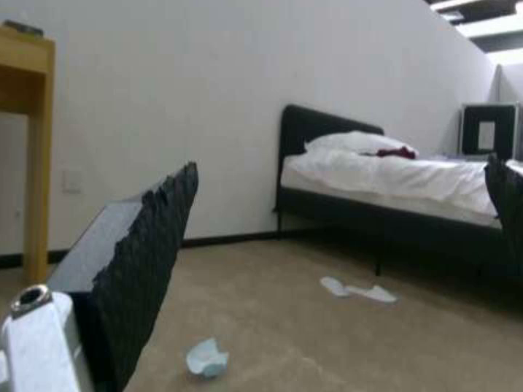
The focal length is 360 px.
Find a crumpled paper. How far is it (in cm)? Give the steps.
Location: (206, 359)
Edges: (193, 346), (219, 374)
Size in pixels = √((219 − 193)² + (374 − 346)²) = 38 px
Real size ≈ 10.4 cm
Distance from the camera = focal length × real size / size in pixels = 360 × 10.4 / 38 = 98.5 cm
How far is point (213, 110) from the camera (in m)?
2.40
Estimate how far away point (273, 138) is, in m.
2.78
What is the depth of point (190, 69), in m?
2.28
